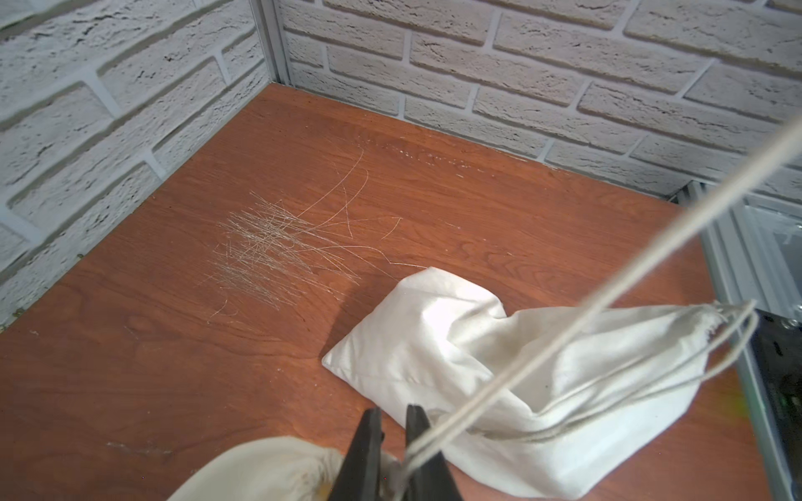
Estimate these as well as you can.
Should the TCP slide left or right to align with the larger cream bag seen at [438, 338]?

right

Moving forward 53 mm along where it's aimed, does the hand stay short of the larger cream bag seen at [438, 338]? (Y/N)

Y

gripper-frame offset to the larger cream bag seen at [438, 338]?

32 mm right, 54 mm down, 97 mm forward

